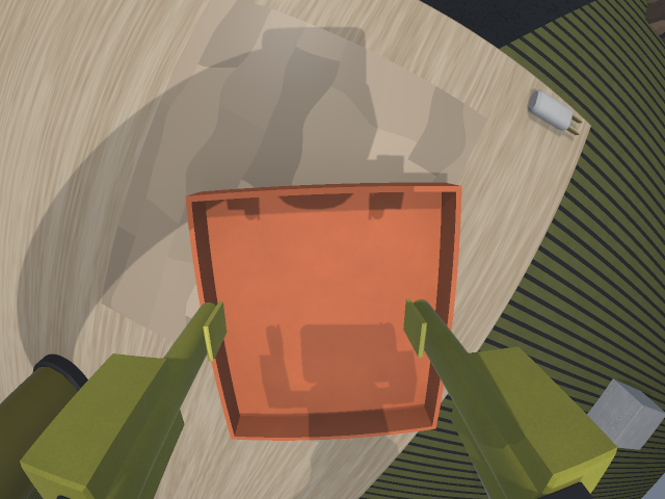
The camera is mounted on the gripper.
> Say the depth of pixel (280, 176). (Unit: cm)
Around 25.7 cm
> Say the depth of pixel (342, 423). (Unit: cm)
Around 30.2 cm
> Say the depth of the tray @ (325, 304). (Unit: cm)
Around 28.3 cm
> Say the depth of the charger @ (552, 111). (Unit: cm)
Around 23.5 cm
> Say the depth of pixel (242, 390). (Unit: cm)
Around 30.3 cm
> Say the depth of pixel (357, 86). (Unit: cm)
Around 24.2 cm
